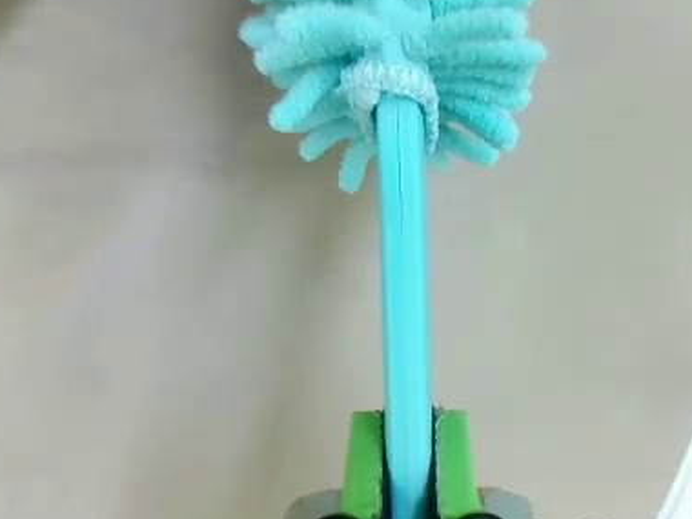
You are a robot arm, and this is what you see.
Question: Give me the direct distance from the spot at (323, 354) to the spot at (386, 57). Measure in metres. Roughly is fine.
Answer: 0.18 metres

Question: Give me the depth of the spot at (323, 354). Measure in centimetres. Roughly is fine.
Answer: 28 centimetres

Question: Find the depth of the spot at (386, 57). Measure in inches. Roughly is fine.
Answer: 5 inches

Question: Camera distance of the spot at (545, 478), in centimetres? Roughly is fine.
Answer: 30 centimetres

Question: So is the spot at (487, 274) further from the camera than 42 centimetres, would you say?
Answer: no

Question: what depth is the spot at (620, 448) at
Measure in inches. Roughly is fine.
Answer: 12 inches

